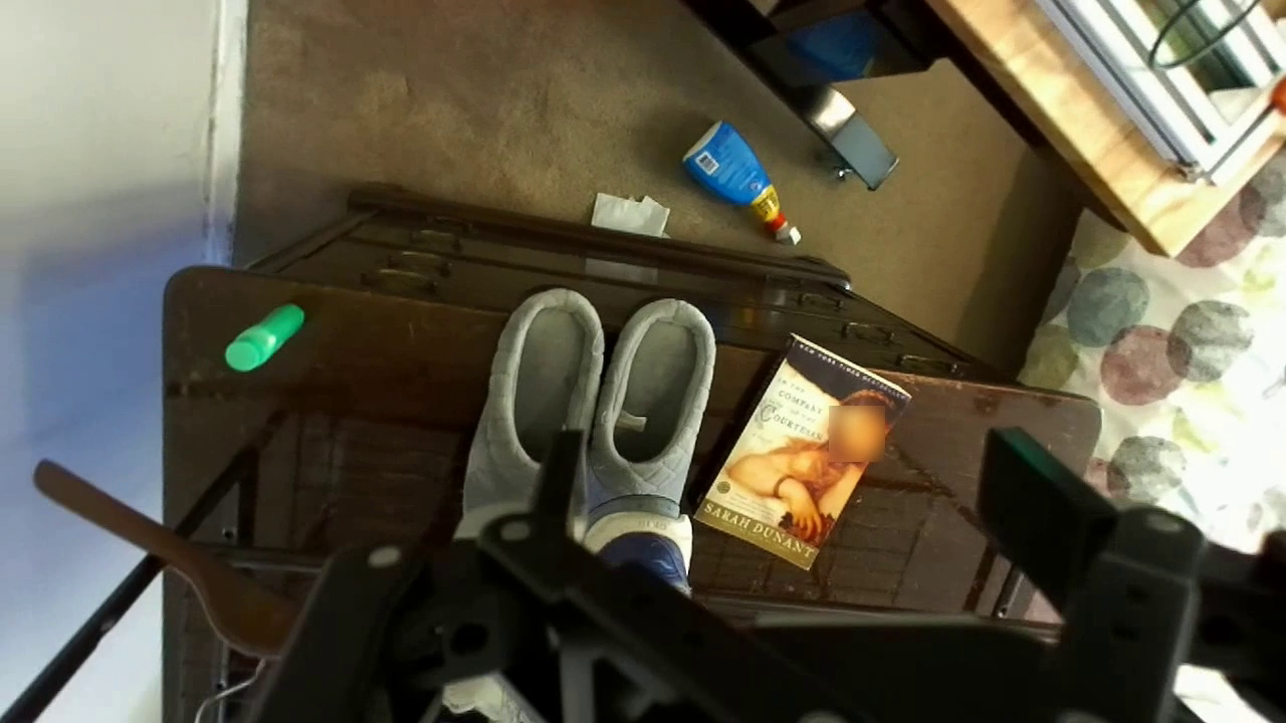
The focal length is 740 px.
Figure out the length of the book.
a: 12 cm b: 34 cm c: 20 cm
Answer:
c
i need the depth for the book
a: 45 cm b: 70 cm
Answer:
b
